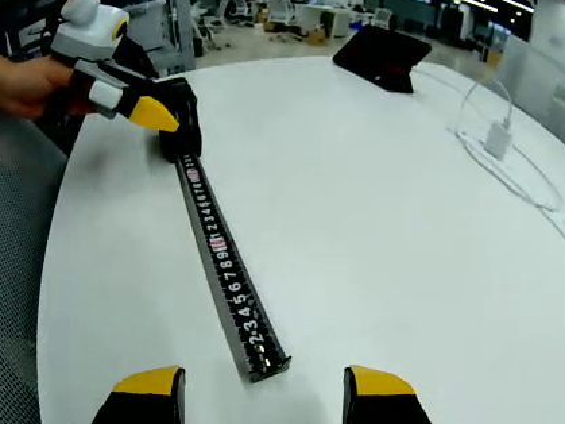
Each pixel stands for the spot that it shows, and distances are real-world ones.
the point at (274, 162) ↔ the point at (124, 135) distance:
217 mm
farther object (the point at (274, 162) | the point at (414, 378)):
the point at (274, 162)
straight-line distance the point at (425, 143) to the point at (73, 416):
469 mm
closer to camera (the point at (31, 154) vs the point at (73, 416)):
the point at (73, 416)
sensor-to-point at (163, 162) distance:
294 mm
